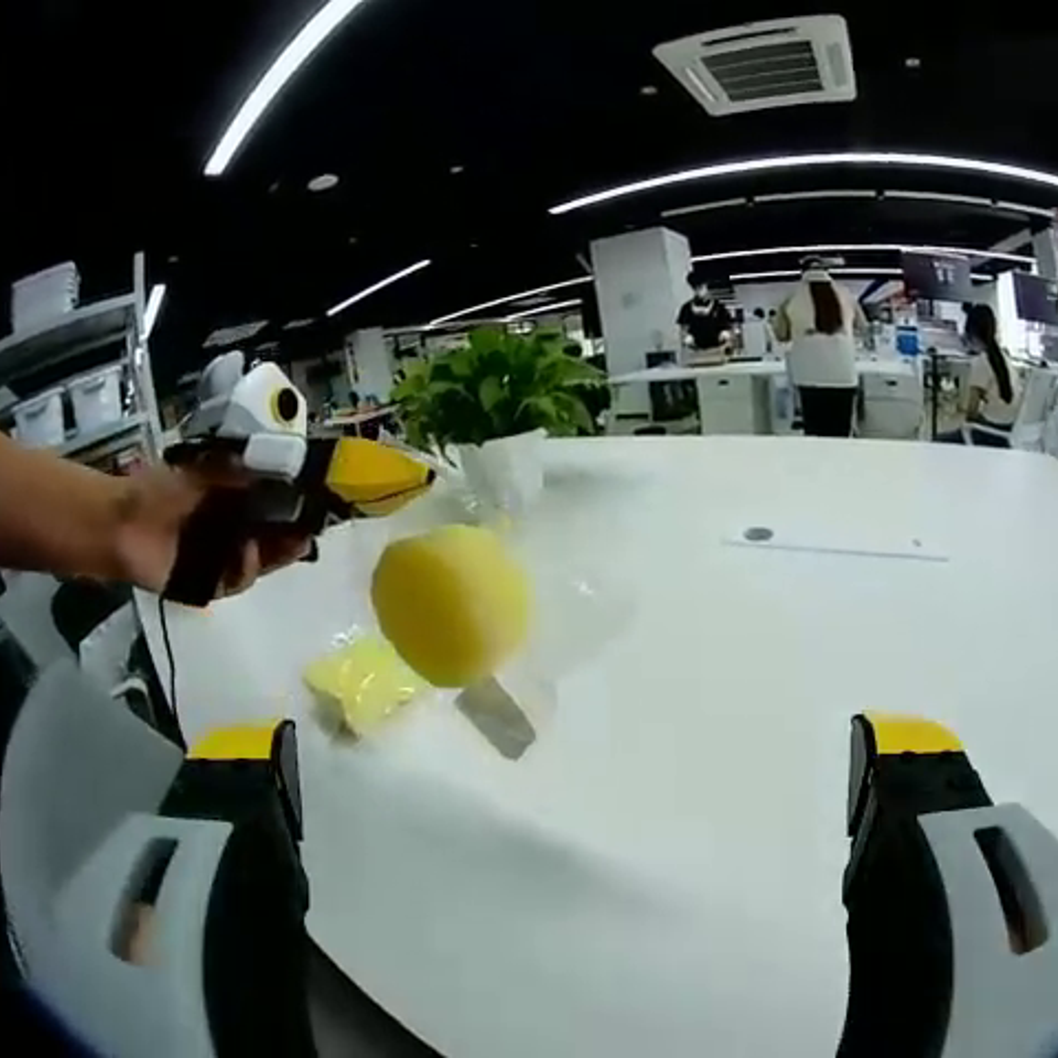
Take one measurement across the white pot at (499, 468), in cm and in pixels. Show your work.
Physical size: about 13.8 cm
Opposite edges: (468, 484), (544, 469)
Apparent size = sqrt((544 - 468)^2 + (484 - 469)^2) = 77 px
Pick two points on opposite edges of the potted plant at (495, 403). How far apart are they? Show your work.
Physical size: about 26.0 cm
Opposite edges: (456, 449), (554, 335)
Apparent size = sqrt((554 - 456)^2 + (449 - 335)^2) = 150 px
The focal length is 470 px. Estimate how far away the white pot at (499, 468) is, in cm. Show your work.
Depth = focal length * physical size / apparent size = 470 * 13.8 / 77 = 84.2 cm
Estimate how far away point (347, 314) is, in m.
5.63
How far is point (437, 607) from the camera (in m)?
0.18
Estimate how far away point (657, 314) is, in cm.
537.0
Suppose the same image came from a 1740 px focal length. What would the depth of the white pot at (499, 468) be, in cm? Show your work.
Depth = focal length * physical size / apparent size = 1740 * 13.8 / 77 = 311.8 cm
